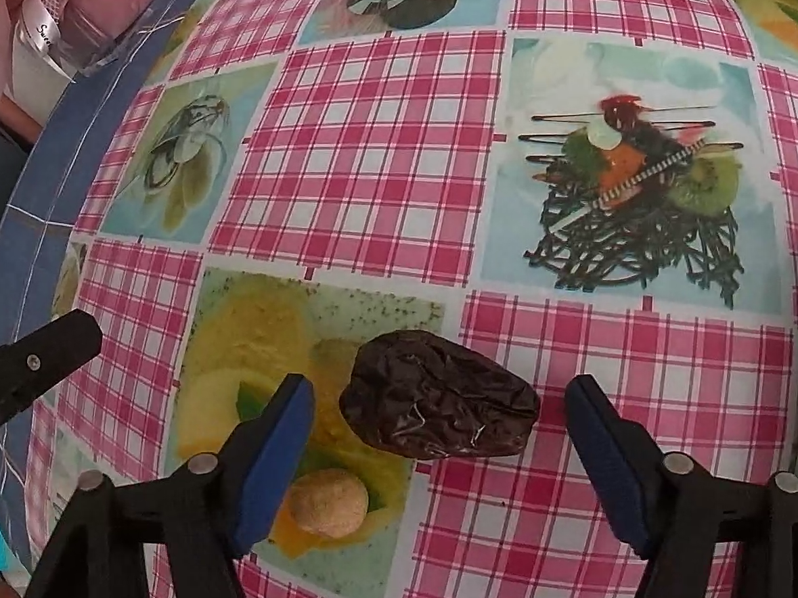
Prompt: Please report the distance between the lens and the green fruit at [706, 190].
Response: Roughly 0.130 m from the viewpoint.

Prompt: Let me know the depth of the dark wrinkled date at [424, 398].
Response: Estimated at 0.103 m.

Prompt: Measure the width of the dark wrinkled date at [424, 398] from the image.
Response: The dark wrinkled date at [424, 398]: about 0.034 m.

